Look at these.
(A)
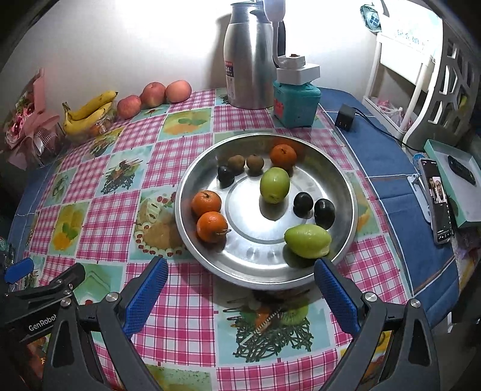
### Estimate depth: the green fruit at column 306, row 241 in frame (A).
roughly 18.2 centimeters

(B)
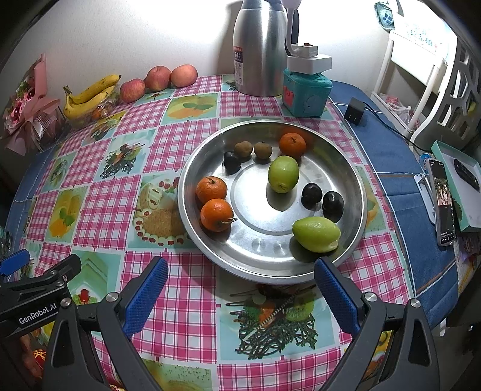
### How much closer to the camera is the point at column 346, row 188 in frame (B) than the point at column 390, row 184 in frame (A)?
3.6 centimeters

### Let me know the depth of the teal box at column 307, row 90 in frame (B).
roughly 26.1 centimeters

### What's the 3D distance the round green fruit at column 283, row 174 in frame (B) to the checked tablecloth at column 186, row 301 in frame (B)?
roughly 17.8 centimeters

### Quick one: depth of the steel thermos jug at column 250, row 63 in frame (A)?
roughly 29.7 centimeters

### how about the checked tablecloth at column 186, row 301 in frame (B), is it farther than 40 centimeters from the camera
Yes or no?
no

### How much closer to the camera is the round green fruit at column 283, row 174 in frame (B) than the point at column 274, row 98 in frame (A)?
11.9 centimeters

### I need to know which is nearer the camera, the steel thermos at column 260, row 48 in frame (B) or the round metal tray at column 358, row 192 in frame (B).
the round metal tray

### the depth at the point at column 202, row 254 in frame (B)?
roughly 20.1 centimeters

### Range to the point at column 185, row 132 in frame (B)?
roughly 30.3 centimeters

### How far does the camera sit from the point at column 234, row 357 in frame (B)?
roughly 13.2 centimeters

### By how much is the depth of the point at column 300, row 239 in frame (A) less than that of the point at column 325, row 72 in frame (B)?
24.1 centimeters

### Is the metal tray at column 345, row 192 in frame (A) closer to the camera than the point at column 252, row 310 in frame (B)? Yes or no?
no

